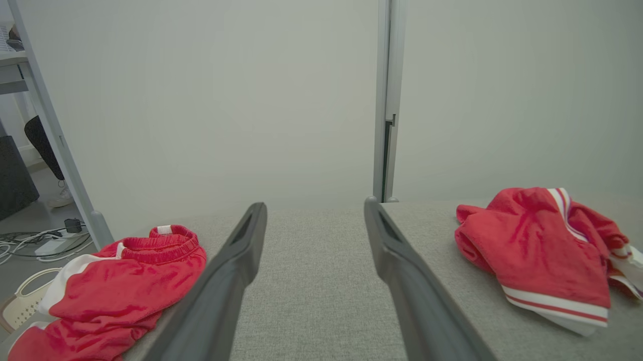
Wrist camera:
Please tell me the depth of point 334,348 as seen from the camera. Roughly is fine. Spell it out. Answer: twenty-one centimetres
Straight-line distance, point 365,16 to point 303,188? Roughly is fine. Spell it out. Answer: fifty centimetres
What distance separates point 365,16 from the camera? Roughly is fine. Spell it out. Answer: sixty-one centimetres
From the camera, how far is the garment near 537,250? Roughly is fine. Spell it out. Answer: twenty-three centimetres
